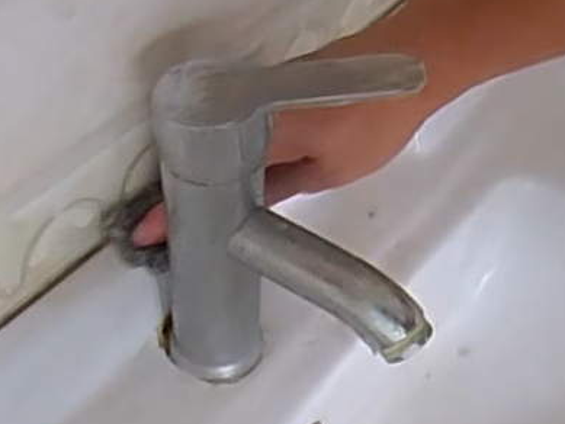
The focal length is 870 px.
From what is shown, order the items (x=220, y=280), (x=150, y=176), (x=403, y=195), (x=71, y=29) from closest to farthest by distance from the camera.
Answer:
(x=71, y=29) → (x=220, y=280) → (x=150, y=176) → (x=403, y=195)

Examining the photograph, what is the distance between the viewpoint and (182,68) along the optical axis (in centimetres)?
36.4

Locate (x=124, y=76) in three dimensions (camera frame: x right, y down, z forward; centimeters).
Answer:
(-7.4, -6.4, 40.8)

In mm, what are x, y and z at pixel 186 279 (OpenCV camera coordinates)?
(-46, 32, 415)

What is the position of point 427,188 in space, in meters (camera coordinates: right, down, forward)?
(0.098, -0.016, 0.592)

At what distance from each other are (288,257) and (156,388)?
12.5cm

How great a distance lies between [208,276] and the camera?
41.3 cm

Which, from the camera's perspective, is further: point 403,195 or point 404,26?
point 403,195

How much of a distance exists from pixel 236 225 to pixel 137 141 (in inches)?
3.38

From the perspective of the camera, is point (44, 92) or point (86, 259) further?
point (86, 259)

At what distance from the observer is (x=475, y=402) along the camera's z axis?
1.954 feet

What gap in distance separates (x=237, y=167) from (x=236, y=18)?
0.121m

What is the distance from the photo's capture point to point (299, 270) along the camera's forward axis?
379mm

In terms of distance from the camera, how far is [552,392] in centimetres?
59.1

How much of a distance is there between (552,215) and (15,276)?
37.3 centimetres

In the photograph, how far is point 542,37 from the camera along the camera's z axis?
1.388ft

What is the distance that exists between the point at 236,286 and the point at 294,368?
0.079 m

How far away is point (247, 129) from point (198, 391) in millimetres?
166

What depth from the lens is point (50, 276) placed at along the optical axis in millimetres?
436

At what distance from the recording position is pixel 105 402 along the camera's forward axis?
0.447 m

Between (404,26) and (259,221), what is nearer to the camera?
(259,221)

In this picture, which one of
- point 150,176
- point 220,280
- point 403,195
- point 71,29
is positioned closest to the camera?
point 71,29

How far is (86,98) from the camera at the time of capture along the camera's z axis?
0.394 meters
